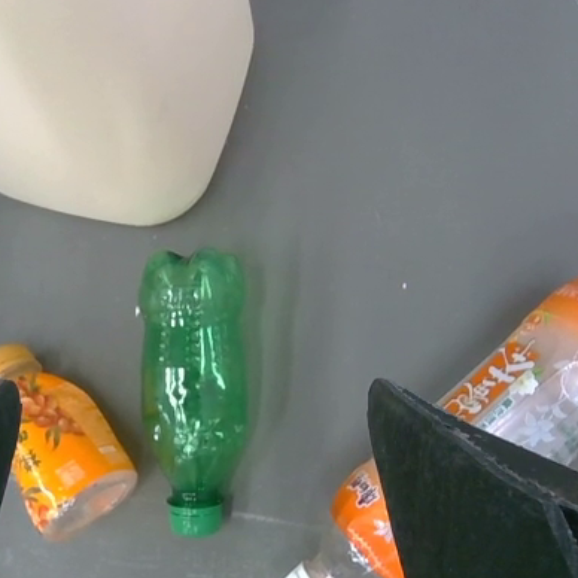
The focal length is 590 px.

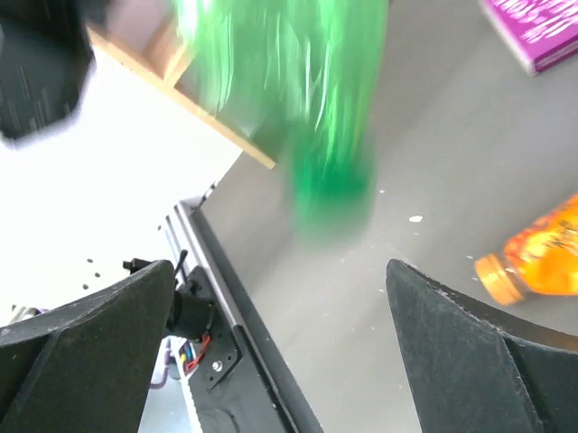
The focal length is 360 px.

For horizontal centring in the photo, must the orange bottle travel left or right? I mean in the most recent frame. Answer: Left.
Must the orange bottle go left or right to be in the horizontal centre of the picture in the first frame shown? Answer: Right.
